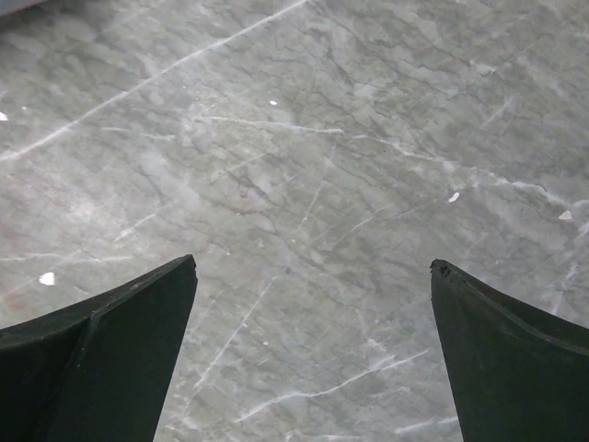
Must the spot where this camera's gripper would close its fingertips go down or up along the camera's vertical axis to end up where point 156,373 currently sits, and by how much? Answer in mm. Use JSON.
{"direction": "down", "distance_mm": 28}

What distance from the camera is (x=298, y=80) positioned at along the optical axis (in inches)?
9.93

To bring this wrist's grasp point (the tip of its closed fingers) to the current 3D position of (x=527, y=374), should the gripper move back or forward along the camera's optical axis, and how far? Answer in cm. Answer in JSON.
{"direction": "back", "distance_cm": 7.5}

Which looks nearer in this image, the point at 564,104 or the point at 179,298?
the point at 179,298

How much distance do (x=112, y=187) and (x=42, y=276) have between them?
0.073 meters

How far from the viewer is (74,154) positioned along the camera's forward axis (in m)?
0.262

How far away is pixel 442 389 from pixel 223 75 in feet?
0.804

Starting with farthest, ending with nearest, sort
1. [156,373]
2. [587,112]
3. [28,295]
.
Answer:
[28,295] > [587,112] > [156,373]

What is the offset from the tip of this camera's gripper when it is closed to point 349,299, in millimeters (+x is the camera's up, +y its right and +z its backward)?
(-32, 29, -104)

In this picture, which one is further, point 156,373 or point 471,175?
point 471,175

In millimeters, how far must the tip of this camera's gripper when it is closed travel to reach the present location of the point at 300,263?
106

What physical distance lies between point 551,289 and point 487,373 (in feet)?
0.634

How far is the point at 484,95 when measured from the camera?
245mm

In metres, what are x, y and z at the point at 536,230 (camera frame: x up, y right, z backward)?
(-0.006, 0.156, -0.245)

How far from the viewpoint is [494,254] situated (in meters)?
0.247

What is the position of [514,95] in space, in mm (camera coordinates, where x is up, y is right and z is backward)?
(80, 141, -243)

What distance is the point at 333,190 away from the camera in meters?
0.252

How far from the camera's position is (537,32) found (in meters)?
0.241

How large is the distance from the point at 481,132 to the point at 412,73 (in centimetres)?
5.8

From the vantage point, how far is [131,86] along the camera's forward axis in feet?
0.850

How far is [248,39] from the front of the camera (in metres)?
0.254

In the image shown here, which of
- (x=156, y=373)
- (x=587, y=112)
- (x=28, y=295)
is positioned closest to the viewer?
(x=156, y=373)

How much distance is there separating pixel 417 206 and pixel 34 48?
0.859 feet

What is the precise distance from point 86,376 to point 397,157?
0.682ft

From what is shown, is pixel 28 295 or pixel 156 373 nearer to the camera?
pixel 156 373

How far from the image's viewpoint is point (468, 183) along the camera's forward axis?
24.7 centimetres

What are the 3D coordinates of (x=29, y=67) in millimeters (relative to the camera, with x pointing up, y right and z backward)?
(97, -166, -263)
